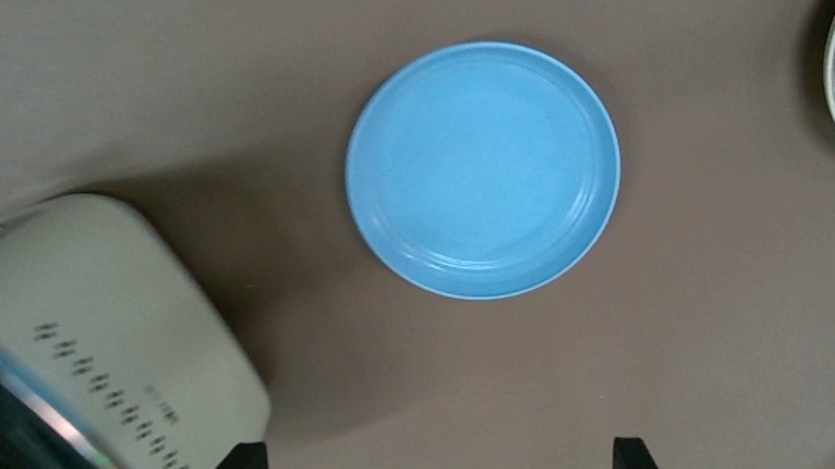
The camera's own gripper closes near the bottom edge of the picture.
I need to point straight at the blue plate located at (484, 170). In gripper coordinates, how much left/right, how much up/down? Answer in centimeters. 1.2 cm right; 8.4 cm up
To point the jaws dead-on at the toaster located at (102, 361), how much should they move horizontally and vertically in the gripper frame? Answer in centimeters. 20.8 cm left; 2.8 cm down
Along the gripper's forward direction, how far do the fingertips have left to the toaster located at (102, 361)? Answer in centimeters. 16.4 cm
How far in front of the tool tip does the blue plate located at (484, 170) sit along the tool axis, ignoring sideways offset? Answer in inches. 11.1 in
